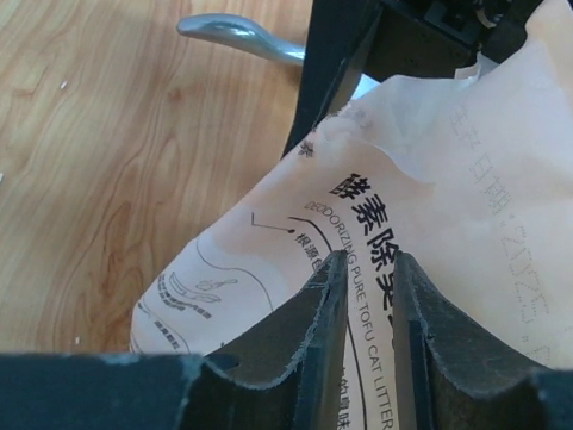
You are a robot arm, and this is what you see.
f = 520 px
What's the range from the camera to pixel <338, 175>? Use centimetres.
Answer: 15.4 centimetres
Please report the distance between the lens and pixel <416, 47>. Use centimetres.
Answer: 19.0 centimetres
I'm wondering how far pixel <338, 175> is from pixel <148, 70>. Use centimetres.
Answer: 22.6 centimetres
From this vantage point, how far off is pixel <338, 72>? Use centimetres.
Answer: 17.4 centimetres
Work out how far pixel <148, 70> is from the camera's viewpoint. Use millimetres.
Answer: 340 millimetres
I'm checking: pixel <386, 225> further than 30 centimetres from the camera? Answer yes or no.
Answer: No
